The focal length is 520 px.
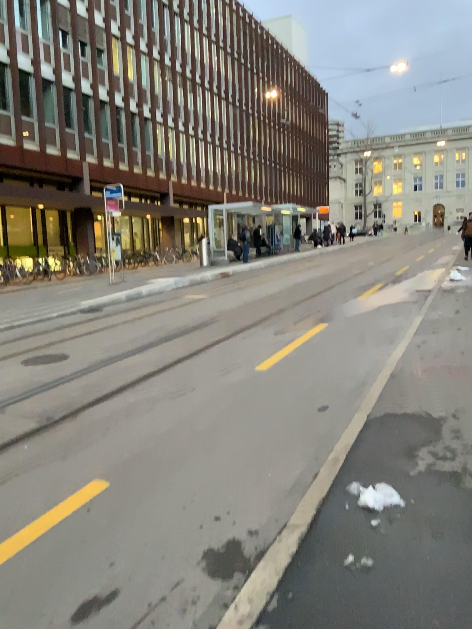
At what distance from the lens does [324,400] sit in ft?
15.8

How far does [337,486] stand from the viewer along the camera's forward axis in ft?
10.4

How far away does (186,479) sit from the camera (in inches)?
141

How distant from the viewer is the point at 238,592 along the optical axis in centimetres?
236

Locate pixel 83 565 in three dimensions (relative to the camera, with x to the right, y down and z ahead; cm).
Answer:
(-78, 132, 269)

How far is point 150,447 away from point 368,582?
231cm

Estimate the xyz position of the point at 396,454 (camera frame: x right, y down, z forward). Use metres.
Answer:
(1.08, 0.99, 3.51)

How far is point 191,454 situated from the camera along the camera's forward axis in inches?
157

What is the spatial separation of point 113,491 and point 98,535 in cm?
54

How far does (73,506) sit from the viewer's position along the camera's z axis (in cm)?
326

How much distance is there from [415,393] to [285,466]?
1733 mm

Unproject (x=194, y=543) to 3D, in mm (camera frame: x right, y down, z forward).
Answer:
(-218, 1261, 2805)

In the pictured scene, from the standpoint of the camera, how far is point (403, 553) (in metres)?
2.44

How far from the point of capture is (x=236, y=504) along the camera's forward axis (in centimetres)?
320

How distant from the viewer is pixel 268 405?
4840 millimetres

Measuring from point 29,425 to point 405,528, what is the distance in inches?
132
